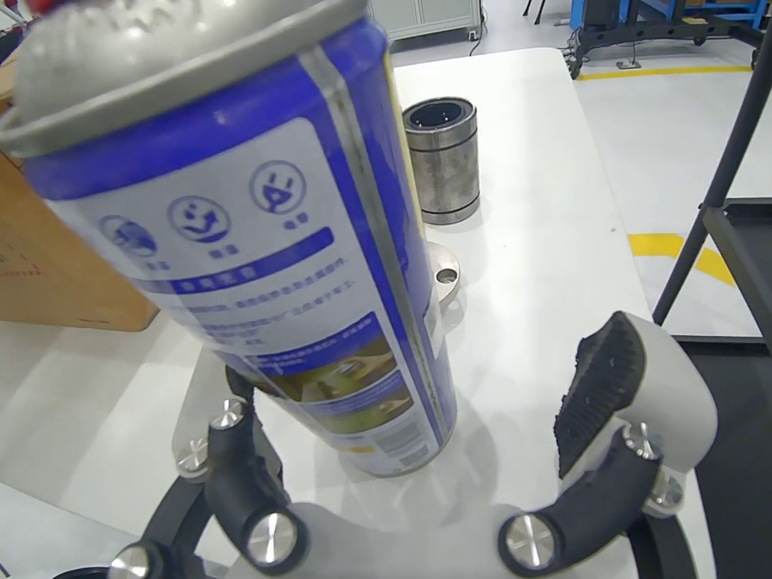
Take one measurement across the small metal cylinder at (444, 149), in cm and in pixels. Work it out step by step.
Physical size ≈ 8.3 cm
Endpoints: (437, 99), (455, 221)
Apparent size = √((455 - 437)² + (221 - 99)²) = 123 px
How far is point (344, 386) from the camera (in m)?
0.087
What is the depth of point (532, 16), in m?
3.047
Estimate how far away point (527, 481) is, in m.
0.140
